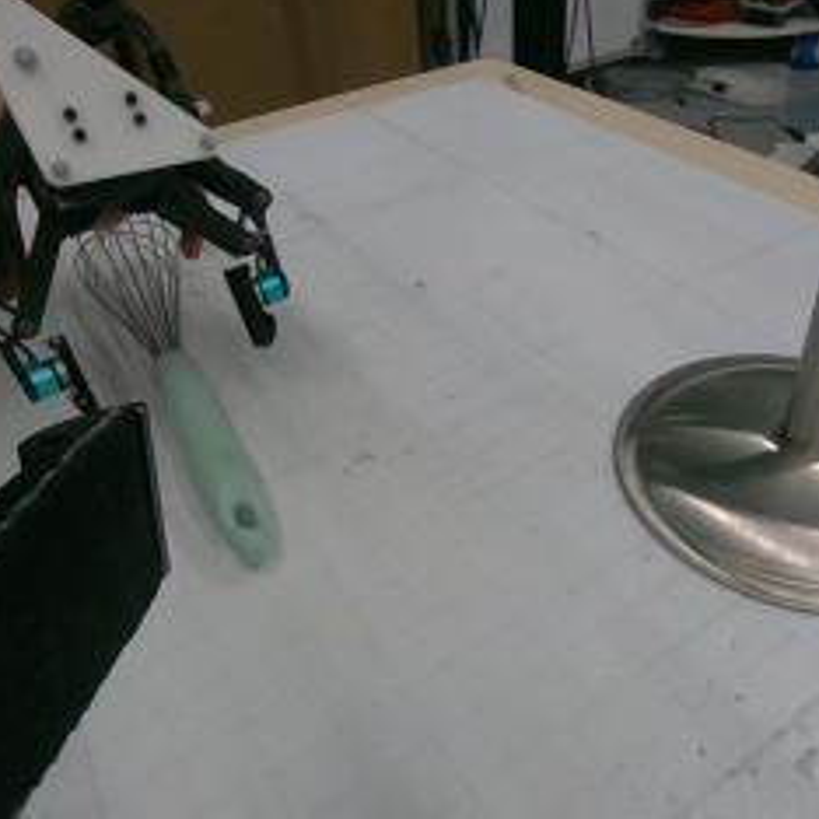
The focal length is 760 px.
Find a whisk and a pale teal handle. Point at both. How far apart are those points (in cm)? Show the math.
Whisk: at (127, 260), depth: about 49.0 cm
Pale teal handle: at (225, 481), depth: about 30.2 cm
Offset in the image plane: about 16.9 cm
Depth offset = 49.0 - 30.2 = 18.8 cm
Distance = sqrt(offset in the image plane^2 + depth offset^2) = sqrt(16.9^2 + 18.8^2) = 25.3 cm
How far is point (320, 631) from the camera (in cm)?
27.0
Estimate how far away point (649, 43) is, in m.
2.863
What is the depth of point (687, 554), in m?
0.280
